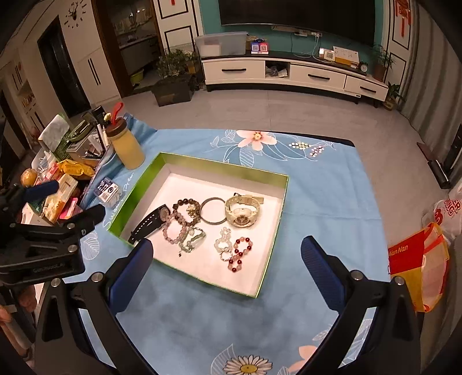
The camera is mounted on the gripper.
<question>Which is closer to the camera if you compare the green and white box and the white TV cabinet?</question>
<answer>The green and white box, by the look of it.</answer>
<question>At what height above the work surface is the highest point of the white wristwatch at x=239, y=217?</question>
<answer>Its top is 4.2 cm up.</answer>
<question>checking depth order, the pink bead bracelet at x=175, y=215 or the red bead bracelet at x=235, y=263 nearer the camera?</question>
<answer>The red bead bracelet, by the look of it.</answer>
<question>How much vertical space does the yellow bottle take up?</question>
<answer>It's 13.4 cm tall.</answer>
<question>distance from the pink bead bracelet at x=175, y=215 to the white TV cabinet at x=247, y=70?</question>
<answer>Roughly 161.4 cm in a straight line.</answer>
